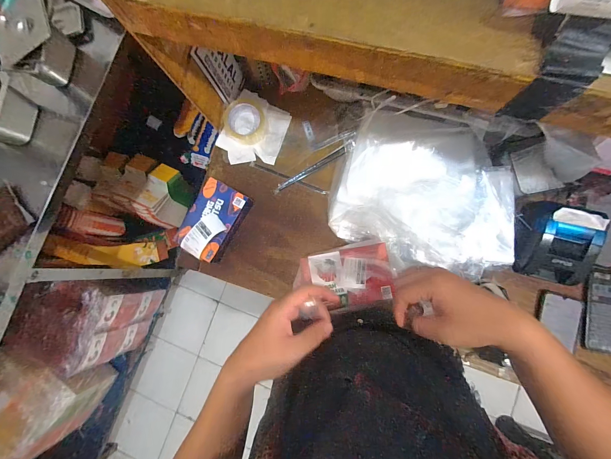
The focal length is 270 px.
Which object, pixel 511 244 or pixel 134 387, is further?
pixel 134 387

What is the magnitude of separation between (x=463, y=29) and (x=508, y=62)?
56mm

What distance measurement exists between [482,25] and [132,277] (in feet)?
4.33

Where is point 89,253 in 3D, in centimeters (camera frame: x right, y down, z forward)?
(-99.1, 11.1, 126.1)

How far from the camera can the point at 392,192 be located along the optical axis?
63.5 cm

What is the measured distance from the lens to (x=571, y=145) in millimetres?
505

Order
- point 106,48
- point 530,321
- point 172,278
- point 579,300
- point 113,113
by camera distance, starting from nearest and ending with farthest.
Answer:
point 530,321 < point 579,300 < point 106,48 < point 113,113 < point 172,278

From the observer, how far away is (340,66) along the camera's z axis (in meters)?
0.34

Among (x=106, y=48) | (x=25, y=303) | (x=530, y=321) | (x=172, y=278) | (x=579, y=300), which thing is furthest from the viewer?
(x=172, y=278)

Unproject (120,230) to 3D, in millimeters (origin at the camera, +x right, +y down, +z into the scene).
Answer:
(-975, 6, 1445)

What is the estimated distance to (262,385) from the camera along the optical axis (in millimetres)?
375

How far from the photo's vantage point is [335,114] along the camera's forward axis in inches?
27.09

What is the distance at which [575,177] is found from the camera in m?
0.53

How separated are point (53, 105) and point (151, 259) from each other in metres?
0.65

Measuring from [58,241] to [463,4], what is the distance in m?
1.52

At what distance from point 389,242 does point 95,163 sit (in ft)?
4.09

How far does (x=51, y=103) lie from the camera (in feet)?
2.64

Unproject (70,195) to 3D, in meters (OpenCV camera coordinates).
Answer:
(-1.036, -0.151, 1.210)

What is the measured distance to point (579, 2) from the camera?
0.22 meters

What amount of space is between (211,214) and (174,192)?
0.75 meters

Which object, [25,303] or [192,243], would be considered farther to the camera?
[25,303]

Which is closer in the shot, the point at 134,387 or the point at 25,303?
the point at 25,303

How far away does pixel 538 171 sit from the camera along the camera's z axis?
551 mm
